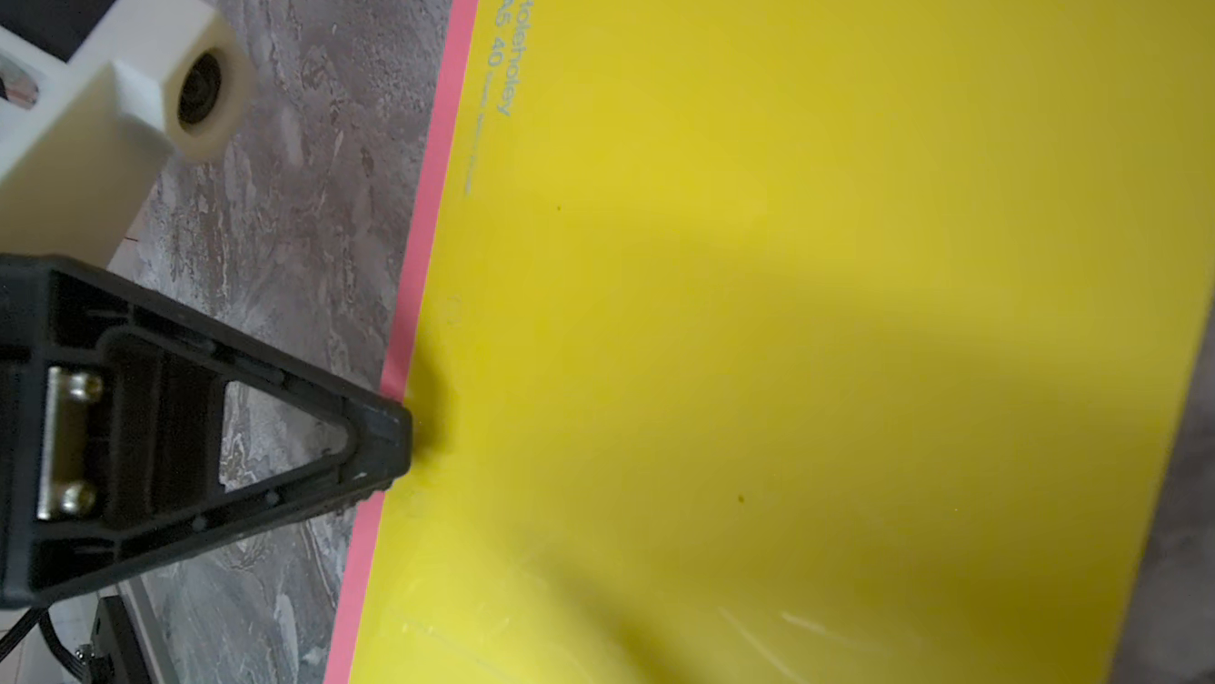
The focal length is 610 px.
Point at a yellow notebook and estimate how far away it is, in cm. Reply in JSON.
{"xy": [845, 139], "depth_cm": 10.2}
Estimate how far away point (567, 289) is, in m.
0.141
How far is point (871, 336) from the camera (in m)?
0.098
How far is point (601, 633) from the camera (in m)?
0.129
